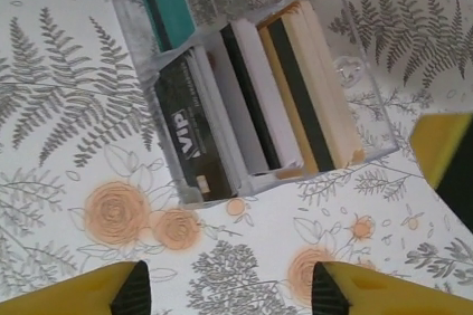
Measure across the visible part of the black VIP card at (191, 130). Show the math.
True size ≈ 8.7 cm
Edges: (170, 62), (213, 199)
Size in pixels = √((213 − 170)² + (199 − 62)²) = 144 px
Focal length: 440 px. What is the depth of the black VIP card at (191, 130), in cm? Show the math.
Depth = focal length × true size / size in pixels = 440 × 8.7 / 144 = 26.6 cm
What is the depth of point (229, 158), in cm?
24.7
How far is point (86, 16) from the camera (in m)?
0.291
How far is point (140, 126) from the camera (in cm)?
29.1
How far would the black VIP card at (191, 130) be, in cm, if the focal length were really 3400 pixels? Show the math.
Depth = focal length × true size / size in pixels = 3400 × 8.7 / 144 = 205.4 cm
